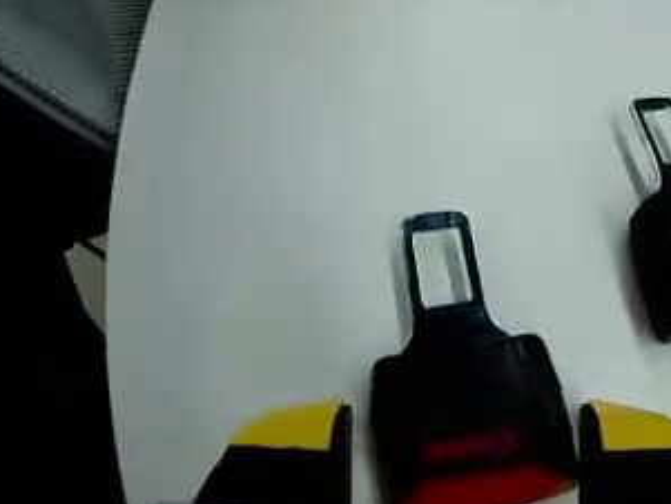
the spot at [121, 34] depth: 237 millimetres.
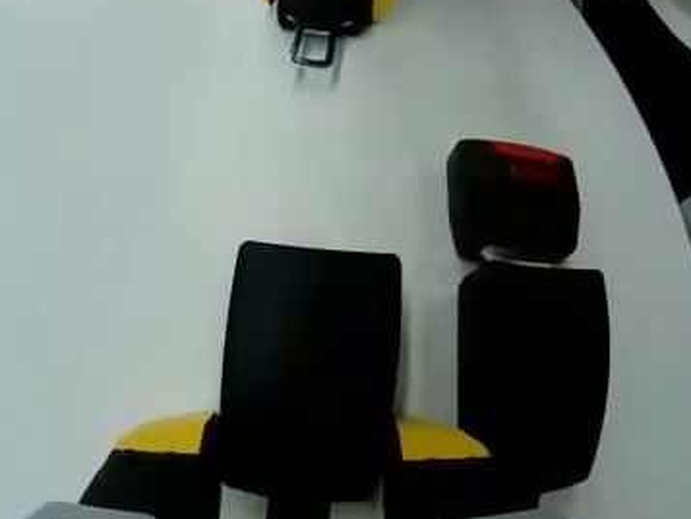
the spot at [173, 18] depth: 201 millimetres.
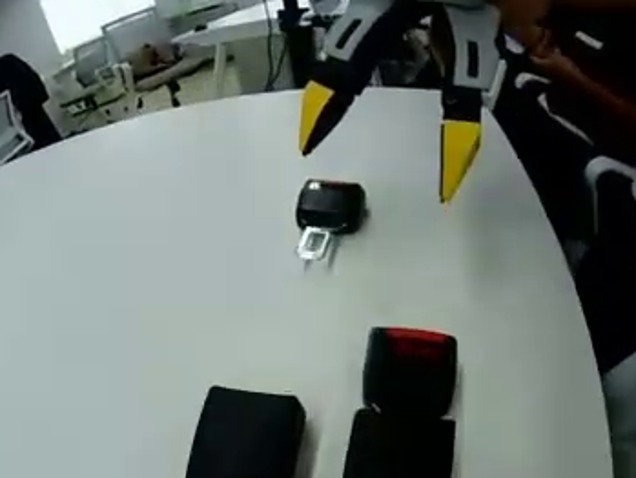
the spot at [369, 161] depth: 397 millimetres.
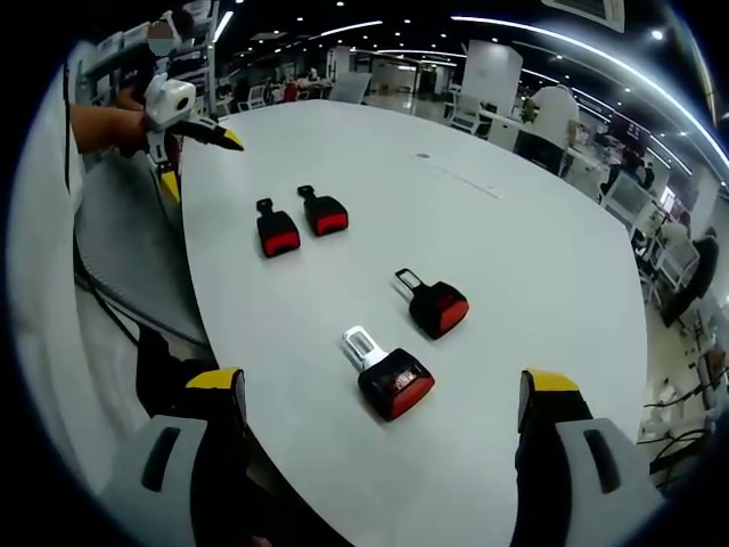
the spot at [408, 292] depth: 297 millimetres.
